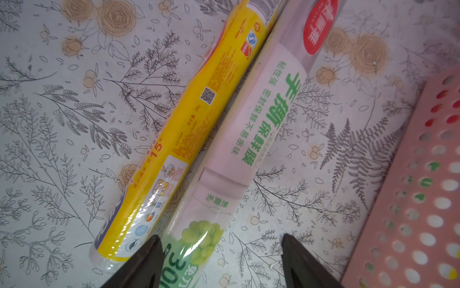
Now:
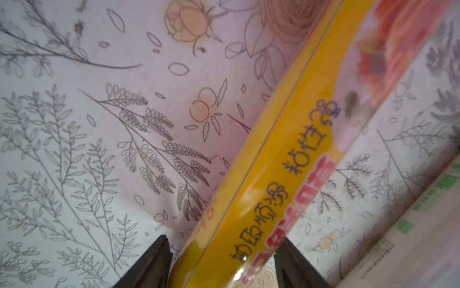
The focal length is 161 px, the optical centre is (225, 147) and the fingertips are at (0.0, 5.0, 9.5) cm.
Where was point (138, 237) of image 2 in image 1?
[74, 168]
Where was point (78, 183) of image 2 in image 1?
[37, 141]
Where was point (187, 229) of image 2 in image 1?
[103, 155]
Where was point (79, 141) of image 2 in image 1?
[35, 117]
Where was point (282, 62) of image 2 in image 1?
[121, 45]
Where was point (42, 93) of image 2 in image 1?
[18, 100]
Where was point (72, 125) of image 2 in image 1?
[31, 110]
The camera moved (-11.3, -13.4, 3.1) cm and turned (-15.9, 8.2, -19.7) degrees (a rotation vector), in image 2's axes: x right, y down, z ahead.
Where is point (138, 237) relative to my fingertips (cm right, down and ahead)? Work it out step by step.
Same point in image 1: (74, 168)
Lens distortion: small
Corrected for the turn = (74, 168) rotated by (15.9, -8.2, 19.7) degrees = (24, 54)
Disparity in y = 54 − 237 = -183 px
Pixels from centre = 54 − 147 = -93 px
Depth = (focal length × move down − pixels from centre × move ahead) / disparity = (161 × (-13.4) − (-93) × 3.1) / (-183) = (-2157.4 − (-288.3)) / (-183) = -1869.1 / (-183) = 10.2 cm
Right of the camera ≈ -5.5 cm
Down from the camera ≈ 5.3 cm
Offset = (right, down, depth) − fingertips = (-5.5, 5.3, 10.2) − (0.0, 5.0, 9.5) = (-5.5, 0.3, 0.7) cm
Between the fingers? no
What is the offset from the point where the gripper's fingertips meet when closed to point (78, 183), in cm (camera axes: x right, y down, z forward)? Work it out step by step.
Same point in image 1: (37, 141)
Lens distortion: small
Corrected for the turn = (37, 141) rotated by (15.9, -8.2, 19.7) degrees = (-33, -6)
Disparity in y = -6 − 183 = -189 px
Pixels from centre = -6 − 147 = -153 px
Depth = (focal length × move down − pixels from centre × move ahead) / disparity = (161 × (-13.4) − (-153) × 3.1) / (-189) = (-2157.4 − (-474.3)) / (-189) = -1683.1 / (-189) = 8.9 cm
Right of the camera = (x − centre x) × depth / focal length = (78 − 225) × 8.9 / 161 = -8.1 cm
Down from the camera = (y − centre y) × depth / focal length = (183 − 147) × 8.9 / 161 = 2.0 cm
Offset = (right, down, depth) − fingertips = (-8.1, 2.0, 8.9) − (0.0, 5.0, 9.5) = (-8.1, -3.0, -0.6) cm
Between the fingers? no
